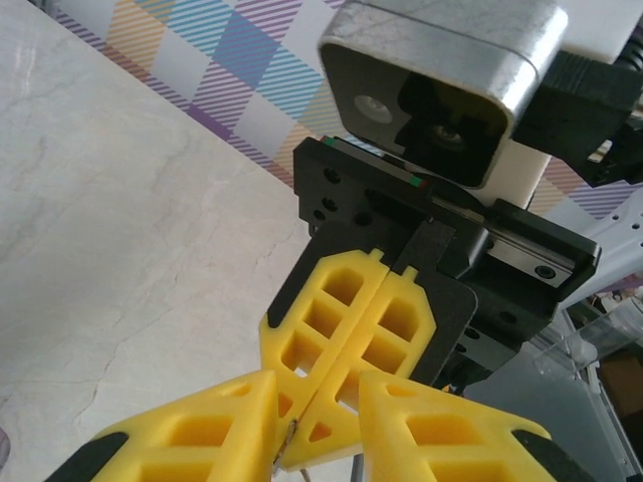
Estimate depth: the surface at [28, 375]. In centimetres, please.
28.2 centimetres
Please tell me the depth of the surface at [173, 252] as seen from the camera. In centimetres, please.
43.5 centimetres
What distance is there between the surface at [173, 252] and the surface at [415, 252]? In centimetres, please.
37.0 centimetres
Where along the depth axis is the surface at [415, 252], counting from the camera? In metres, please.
0.115 metres
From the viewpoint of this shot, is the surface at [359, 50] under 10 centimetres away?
Yes
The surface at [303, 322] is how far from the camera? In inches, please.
4.5 inches
